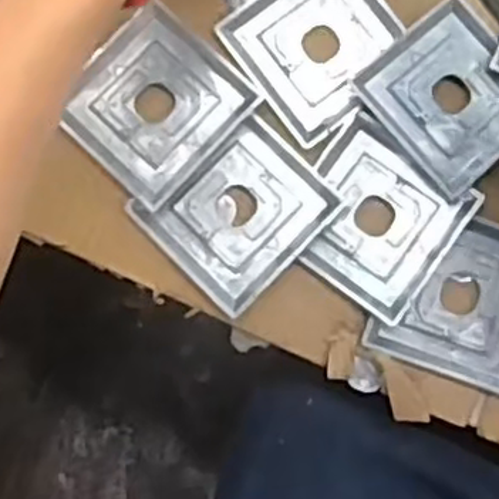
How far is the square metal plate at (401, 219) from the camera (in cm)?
50.8
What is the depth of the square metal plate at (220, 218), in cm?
50.5
